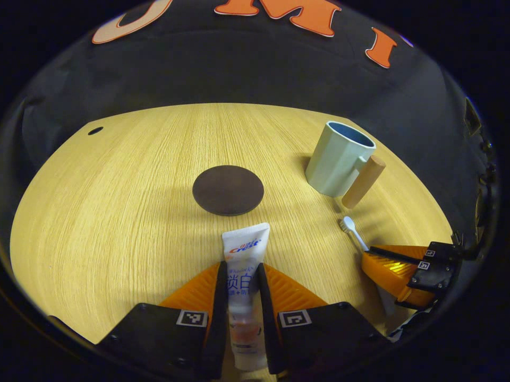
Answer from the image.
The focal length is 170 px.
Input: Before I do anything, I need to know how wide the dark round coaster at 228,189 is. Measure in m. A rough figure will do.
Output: Close to 0.11 metres.
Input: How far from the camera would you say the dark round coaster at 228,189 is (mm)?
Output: It's 251 millimetres away.
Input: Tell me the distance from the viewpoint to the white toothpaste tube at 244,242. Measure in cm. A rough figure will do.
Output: I'd estimate 16 centimetres.
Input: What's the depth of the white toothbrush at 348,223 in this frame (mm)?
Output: Close to 208 millimetres.
